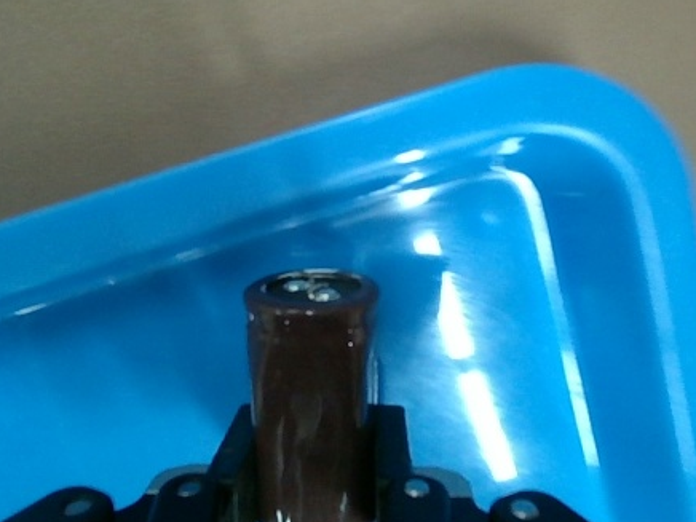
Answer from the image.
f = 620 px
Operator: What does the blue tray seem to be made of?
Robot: It seems to be made of shiny plastic.
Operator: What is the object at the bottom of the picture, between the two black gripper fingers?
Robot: It is a brown cylindrical capacitor.
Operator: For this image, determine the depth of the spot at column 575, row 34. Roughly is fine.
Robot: 146 millimeters
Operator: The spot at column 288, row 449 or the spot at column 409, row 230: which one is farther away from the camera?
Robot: the spot at column 409, row 230
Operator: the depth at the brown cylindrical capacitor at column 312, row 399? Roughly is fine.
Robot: 130 millimeters
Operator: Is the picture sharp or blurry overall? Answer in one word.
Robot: Blurry
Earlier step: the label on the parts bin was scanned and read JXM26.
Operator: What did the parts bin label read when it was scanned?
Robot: It read JXM26.
